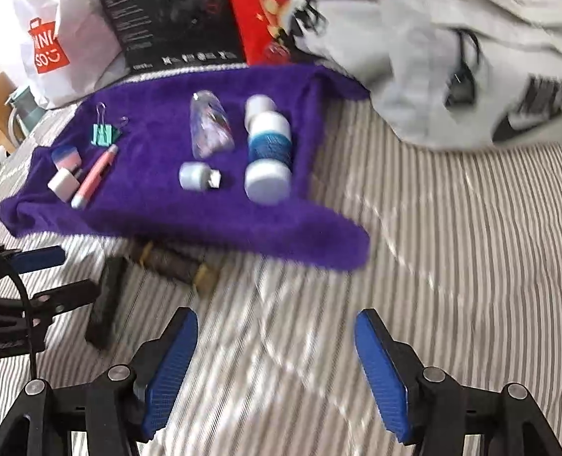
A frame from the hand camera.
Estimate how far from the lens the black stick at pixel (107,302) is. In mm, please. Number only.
209
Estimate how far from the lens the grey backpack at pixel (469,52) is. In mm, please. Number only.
167
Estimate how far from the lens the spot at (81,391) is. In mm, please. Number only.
64
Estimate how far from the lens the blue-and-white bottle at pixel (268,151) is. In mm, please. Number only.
228
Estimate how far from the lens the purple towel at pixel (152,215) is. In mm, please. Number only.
211
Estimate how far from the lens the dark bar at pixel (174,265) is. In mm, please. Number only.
220
